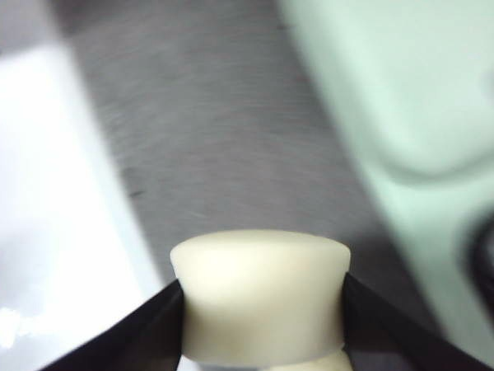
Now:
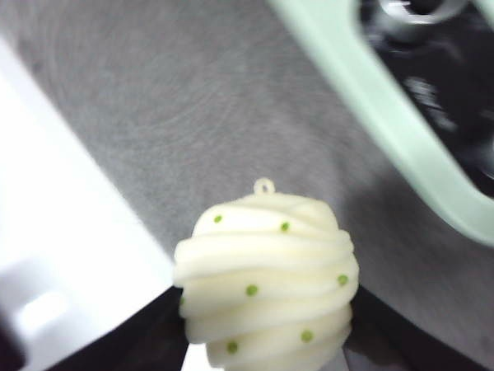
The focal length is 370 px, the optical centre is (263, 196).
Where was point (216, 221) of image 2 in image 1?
moved
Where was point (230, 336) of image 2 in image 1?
moved
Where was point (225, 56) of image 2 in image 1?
[318, 224]
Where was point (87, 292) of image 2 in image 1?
out of view
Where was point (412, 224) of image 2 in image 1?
out of view
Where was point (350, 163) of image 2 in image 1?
hidden
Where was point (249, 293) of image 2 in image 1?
moved
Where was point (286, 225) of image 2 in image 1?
moved
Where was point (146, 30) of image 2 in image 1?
[247, 185]
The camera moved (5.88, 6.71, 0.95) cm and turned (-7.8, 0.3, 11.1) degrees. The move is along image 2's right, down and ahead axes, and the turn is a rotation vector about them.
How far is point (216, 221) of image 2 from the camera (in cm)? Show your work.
Match in image 1: it moved, so can't triangulate
Depth by eye: about 10.0 cm
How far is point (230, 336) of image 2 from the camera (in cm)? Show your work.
Match in image 1: it moved, so can't triangulate
Depth by eye: about 9.3 cm
